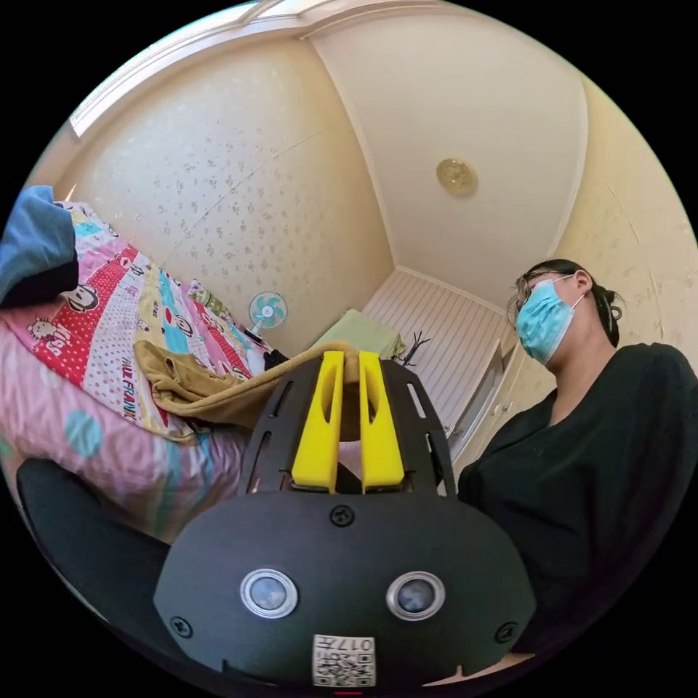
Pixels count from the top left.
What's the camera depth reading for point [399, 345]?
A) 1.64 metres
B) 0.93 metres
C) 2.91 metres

C

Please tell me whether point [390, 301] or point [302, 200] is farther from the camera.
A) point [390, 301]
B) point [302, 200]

A

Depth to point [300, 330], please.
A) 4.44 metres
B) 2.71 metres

B

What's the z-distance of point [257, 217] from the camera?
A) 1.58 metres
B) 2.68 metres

A

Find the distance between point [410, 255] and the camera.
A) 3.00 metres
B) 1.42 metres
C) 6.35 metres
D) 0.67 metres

A

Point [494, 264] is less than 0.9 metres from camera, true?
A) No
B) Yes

A

